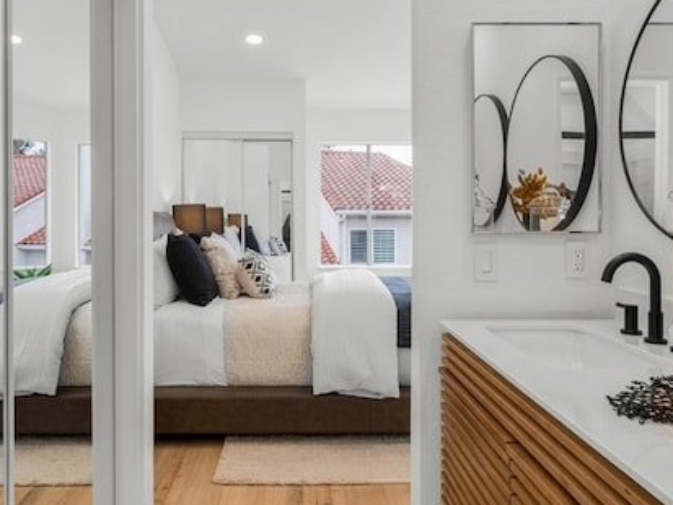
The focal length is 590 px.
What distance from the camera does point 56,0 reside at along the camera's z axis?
147 centimetres

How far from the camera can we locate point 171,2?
4.13m

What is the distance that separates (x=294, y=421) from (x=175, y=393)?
635 millimetres

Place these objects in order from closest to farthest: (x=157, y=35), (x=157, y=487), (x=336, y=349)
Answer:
1. (x=157, y=487)
2. (x=336, y=349)
3. (x=157, y=35)

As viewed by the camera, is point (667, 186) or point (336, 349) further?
point (336, 349)

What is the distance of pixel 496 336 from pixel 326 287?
1.70 metres

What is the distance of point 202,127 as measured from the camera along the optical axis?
614cm

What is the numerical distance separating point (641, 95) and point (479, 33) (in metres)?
0.51

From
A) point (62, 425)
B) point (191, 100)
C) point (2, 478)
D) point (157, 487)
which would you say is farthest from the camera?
point (191, 100)

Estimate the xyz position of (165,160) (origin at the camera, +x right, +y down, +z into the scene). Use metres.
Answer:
(-1.53, -0.82, 5.19)

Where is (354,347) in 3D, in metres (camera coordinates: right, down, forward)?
(0.09, 0.49, 3.08)

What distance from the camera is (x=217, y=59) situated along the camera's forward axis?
5.46 m

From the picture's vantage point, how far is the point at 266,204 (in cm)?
639

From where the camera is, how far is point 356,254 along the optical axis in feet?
26.3

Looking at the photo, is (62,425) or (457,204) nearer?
(62,425)

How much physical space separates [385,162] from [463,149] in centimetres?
612

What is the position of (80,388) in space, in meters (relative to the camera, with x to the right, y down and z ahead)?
(-0.71, 0.38, 1.60)

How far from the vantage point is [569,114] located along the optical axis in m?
1.97

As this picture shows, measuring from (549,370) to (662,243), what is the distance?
0.77m

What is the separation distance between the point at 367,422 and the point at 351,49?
344 centimetres

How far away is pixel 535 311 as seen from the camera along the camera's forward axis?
1.99m

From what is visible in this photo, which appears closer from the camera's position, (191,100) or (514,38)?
(514,38)

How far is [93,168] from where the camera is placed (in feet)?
5.64
